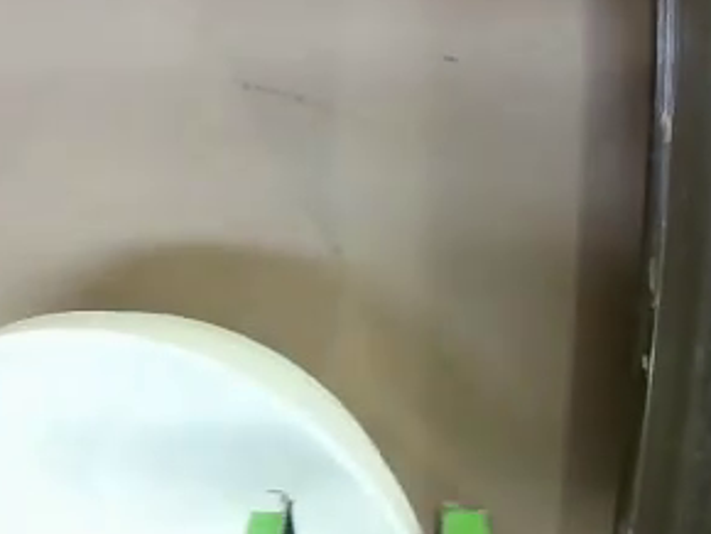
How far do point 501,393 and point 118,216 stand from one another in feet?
0.280

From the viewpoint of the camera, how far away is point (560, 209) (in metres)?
0.166

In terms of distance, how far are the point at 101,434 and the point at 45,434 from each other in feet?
0.037

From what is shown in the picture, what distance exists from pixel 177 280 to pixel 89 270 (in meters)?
0.020

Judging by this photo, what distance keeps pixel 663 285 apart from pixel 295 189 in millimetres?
72

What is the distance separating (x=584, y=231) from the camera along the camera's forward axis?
6.54 inches

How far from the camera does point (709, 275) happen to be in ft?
0.531

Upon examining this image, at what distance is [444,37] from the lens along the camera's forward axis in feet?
0.520

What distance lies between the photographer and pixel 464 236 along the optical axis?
0.169 metres

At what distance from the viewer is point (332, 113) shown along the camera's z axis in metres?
0.165

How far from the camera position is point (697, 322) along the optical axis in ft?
0.540

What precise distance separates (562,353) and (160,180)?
0.285ft

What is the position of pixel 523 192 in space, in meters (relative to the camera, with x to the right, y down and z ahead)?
(0.032, -0.014, 0.166)

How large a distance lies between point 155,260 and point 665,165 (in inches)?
3.95

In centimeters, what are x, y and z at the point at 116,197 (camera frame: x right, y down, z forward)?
(-4.8, -1.4, 17.5)

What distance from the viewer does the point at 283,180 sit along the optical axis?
17.0cm

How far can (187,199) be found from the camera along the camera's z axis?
0.569ft

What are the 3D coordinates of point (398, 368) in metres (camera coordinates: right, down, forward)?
(0.009, 0.020, 0.179)
